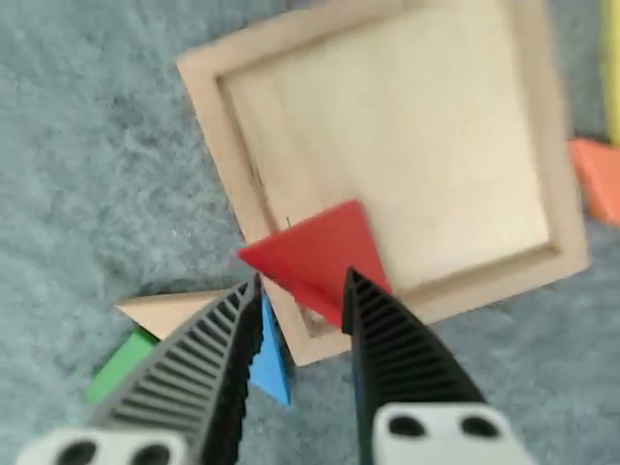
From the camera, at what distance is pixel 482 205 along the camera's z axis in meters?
0.162

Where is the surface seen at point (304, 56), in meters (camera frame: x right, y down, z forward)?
(0.001, -0.057, 0.146)

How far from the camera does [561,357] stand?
0.599ft

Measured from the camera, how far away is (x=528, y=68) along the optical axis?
0.466 ft

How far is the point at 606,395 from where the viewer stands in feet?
0.628

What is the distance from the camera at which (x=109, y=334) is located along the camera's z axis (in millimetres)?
181

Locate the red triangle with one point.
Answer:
(316, 255)

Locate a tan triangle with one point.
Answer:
[169,311]

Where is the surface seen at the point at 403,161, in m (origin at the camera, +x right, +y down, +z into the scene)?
(0.037, -0.024, 0.158)

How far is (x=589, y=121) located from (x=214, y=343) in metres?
0.140

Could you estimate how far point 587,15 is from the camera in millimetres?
134

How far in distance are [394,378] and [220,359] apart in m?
0.036

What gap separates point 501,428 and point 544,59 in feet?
0.388

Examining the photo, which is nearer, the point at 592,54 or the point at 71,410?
the point at 592,54

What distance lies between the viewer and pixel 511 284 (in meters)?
0.168

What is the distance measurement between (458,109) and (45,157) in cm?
14.5

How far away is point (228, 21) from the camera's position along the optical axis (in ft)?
0.474
